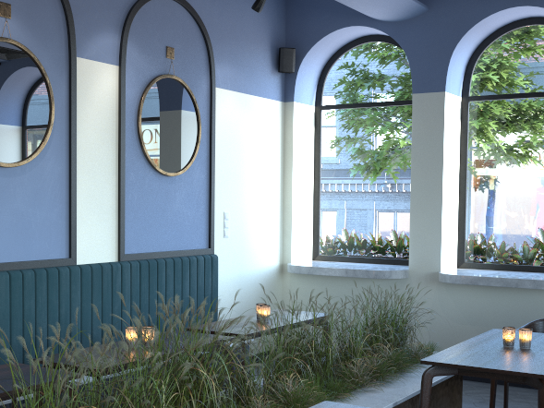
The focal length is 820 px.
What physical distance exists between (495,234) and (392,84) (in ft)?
6.12

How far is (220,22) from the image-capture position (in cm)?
761

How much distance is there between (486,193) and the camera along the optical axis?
8056mm

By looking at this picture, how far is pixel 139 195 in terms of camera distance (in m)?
6.63

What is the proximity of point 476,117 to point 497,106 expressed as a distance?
8.8 inches

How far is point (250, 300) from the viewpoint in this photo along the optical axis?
811cm

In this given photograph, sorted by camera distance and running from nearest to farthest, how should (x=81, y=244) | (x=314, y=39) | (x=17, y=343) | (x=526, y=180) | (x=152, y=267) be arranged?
(x=17, y=343), (x=81, y=244), (x=152, y=267), (x=526, y=180), (x=314, y=39)

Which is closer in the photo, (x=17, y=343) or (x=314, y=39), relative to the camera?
(x=17, y=343)

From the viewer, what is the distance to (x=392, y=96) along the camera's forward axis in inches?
337

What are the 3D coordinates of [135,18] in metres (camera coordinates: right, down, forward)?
(-1.09, -1.48, 6.58)

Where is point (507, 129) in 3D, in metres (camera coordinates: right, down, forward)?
(2.24, -0.70, 7.96)

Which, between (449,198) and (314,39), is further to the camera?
(314,39)

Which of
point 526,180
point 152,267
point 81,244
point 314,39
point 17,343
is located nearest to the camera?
point 17,343

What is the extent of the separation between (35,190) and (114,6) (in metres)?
1.65

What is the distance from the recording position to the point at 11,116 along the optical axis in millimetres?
5470

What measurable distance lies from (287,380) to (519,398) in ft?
10.5

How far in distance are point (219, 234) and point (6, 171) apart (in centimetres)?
258

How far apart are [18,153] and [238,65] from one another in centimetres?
291

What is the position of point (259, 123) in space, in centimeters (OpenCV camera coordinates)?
(-12, -80, 823)

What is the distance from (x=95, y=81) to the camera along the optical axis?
6189 millimetres

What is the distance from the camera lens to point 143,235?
21.9ft

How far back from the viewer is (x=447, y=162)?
786 cm

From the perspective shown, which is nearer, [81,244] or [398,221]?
[81,244]
